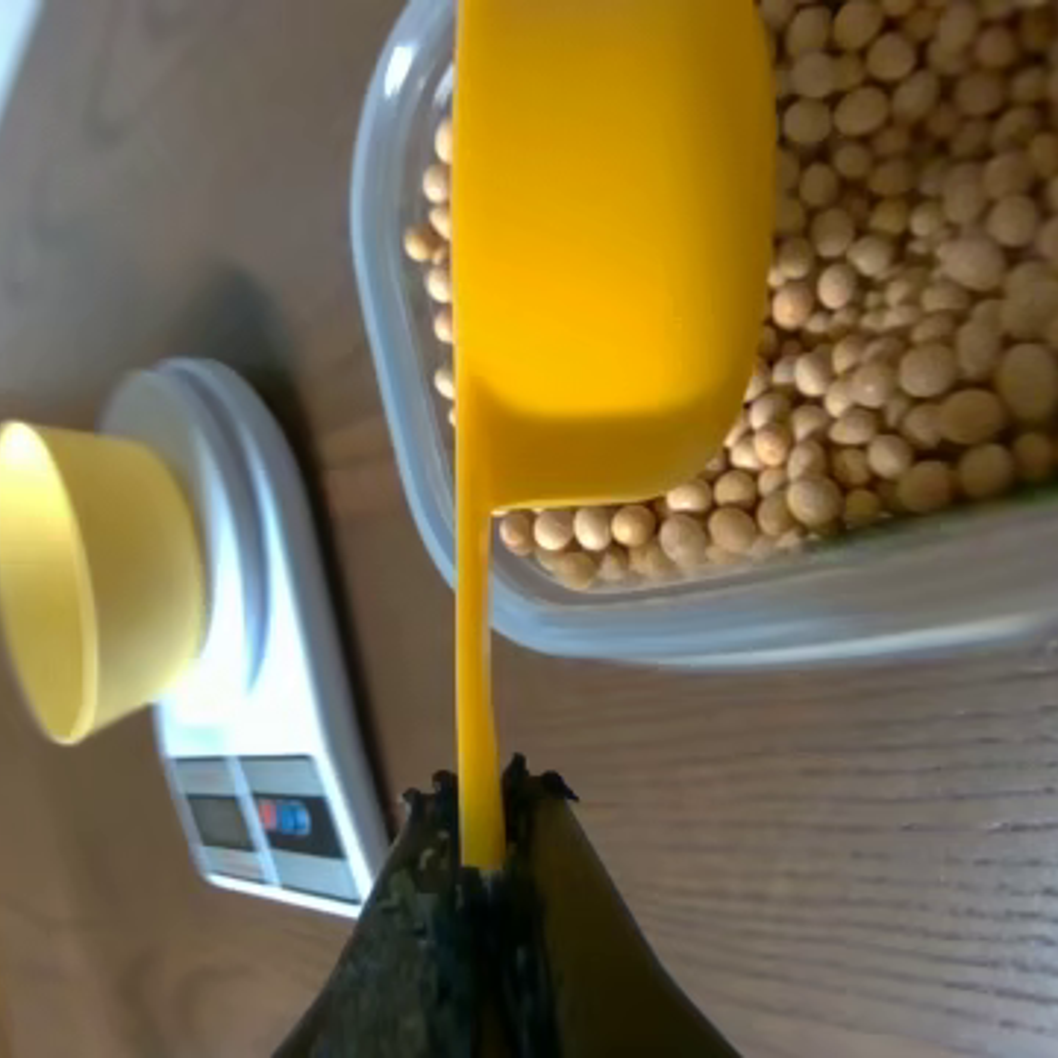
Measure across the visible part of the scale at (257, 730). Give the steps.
Real size: about 21.4 cm
Edge pixels: (171, 361), (297, 902)
Size in pixels = sqrt((297 - 171)^2 + (902 - 361)^2) = 555 px
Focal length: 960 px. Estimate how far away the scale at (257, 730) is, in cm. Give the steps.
Depth = focal length * real size / size in pixels = 960 * 21.4 / 555 = 37.0 cm
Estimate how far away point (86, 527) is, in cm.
30.7
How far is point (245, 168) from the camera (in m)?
0.364
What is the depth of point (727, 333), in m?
0.100
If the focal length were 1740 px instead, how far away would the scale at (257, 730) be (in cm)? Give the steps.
Depth = focal length * real size / size in pixels = 1740 * 21.4 / 555 = 67.1 cm
